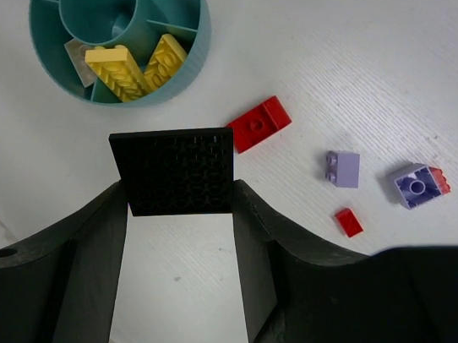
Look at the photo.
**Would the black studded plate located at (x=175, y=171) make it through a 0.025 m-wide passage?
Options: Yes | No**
No

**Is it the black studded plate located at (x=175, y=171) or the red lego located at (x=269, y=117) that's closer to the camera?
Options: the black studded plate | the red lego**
the black studded plate

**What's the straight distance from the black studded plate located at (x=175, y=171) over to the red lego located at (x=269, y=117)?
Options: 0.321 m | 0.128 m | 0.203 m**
0.203 m

